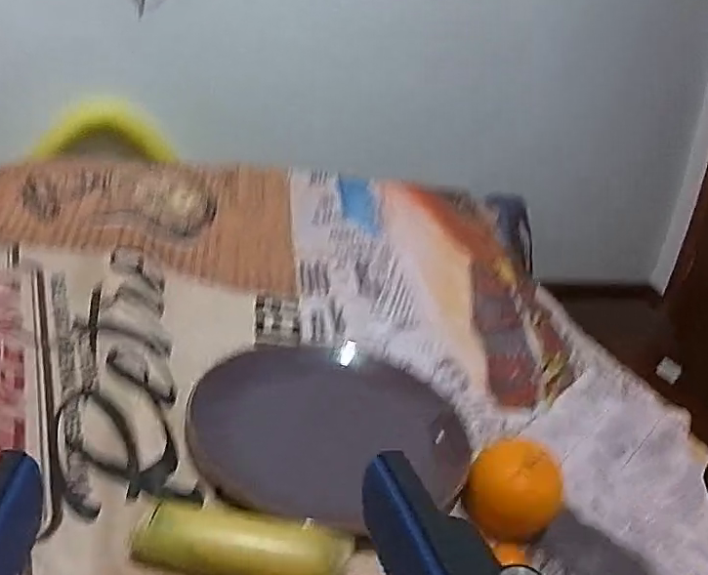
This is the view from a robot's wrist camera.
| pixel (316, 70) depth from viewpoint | 4.7ft |
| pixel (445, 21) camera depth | 4.9ft |
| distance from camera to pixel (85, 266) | 1.6ft |
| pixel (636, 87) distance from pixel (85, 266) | 6.3ft |
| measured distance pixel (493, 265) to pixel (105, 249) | 1.4ft |
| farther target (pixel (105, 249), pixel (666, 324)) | pixel (666, 324) |
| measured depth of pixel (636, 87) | 6.0ft |
